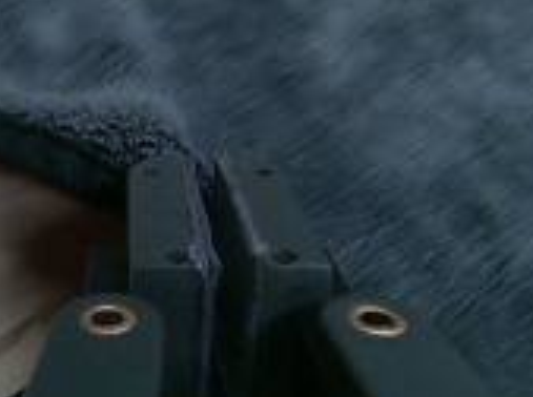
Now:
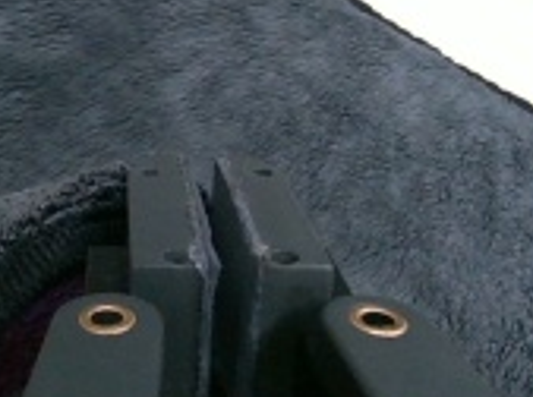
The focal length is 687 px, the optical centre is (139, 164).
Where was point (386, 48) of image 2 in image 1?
out of view
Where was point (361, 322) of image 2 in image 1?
on the gripper
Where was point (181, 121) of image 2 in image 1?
out of view
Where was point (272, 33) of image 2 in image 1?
out of view
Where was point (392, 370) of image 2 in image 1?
on the gripper
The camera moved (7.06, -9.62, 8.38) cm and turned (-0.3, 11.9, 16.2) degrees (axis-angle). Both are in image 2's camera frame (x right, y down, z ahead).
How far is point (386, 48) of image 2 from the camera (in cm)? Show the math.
Same point in image 1: out of view, so can't triangulate
Estimated depth ≈ 27.7 cm
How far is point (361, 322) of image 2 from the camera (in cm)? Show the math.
Same point in image 1: it moves with the camera, so can't triangulate
Estimated depth ≈ 7.2 cm
